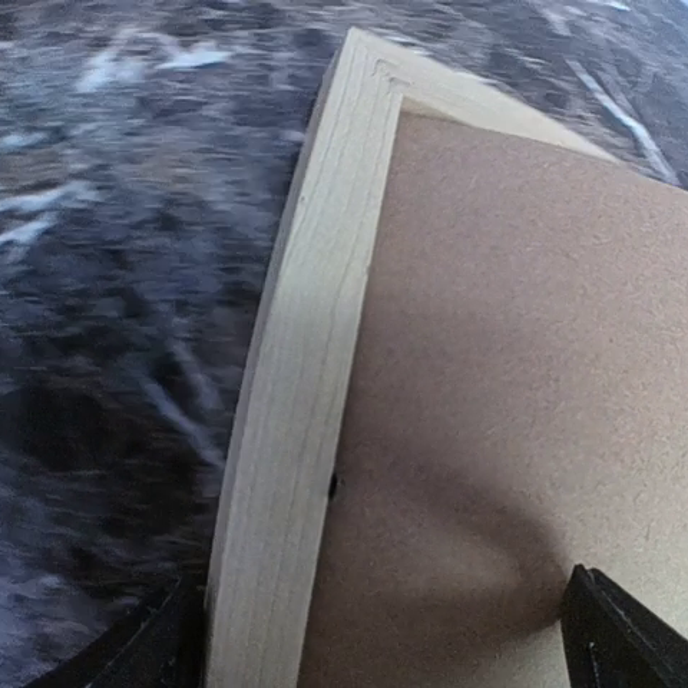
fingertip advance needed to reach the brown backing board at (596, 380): 38 mm
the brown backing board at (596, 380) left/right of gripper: right
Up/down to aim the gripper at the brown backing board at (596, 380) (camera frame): up
